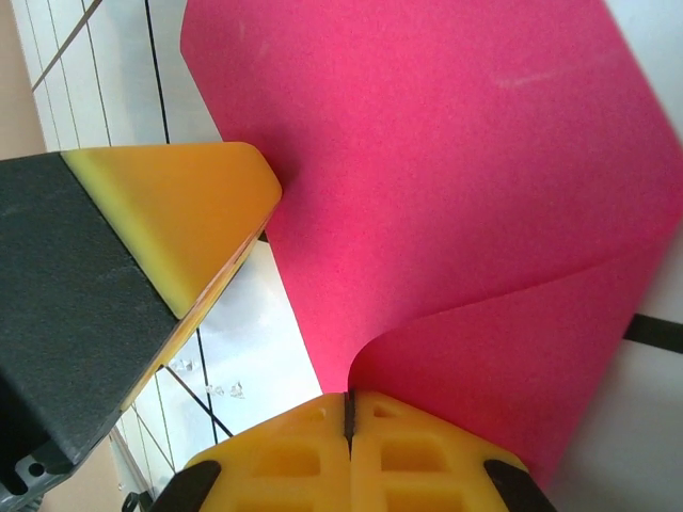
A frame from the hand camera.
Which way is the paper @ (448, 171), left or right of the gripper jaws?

Right.

